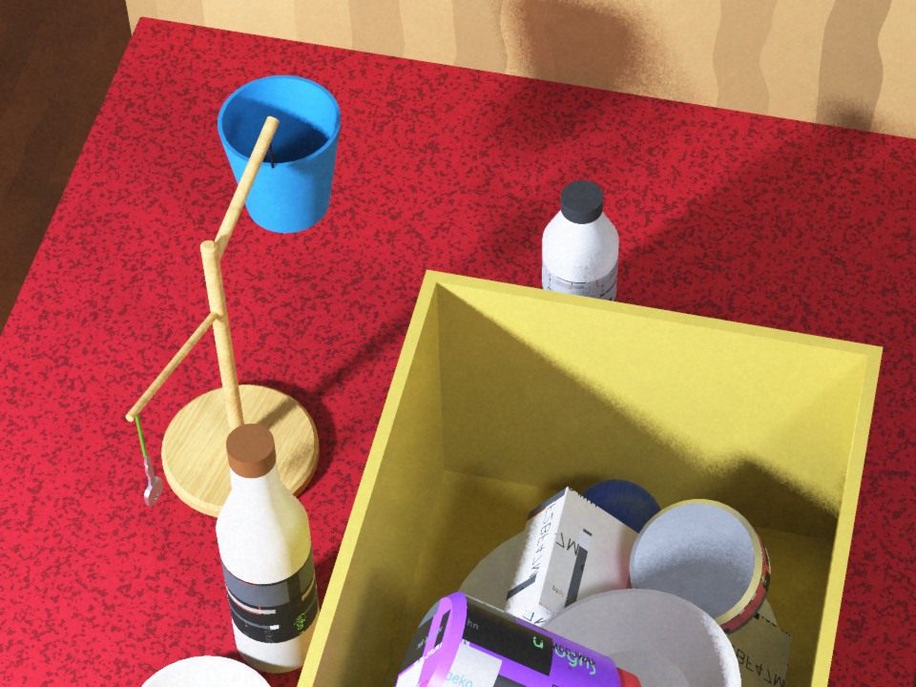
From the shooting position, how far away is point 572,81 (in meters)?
2.033

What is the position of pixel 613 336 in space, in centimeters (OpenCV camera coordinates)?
(10.2, -0.5, 163.2)

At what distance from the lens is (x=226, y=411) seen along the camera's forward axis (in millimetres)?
1824

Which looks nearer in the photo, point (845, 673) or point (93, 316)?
point (845, 673)

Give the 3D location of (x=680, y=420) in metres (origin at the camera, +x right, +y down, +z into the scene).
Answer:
(0.151, 0.052, 1.688)

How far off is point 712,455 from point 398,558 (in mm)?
229

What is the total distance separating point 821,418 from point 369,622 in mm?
328

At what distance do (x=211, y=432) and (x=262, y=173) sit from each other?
0.725ft

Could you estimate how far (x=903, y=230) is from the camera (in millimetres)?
1934

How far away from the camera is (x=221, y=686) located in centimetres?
168.8

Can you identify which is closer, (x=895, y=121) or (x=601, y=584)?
(x=601, y=584)

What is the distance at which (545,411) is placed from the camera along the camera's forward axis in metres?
1.716

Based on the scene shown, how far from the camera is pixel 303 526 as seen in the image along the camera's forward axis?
1.607 m

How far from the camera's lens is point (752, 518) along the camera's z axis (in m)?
1.760

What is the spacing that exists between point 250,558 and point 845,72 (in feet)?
2.180

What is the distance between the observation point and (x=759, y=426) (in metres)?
1.673

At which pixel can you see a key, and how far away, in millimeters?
(153, 484), 1668 millimeters

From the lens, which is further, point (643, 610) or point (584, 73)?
point (584, 73)

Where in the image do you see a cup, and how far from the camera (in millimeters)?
(294, 138), 1771 millimeters
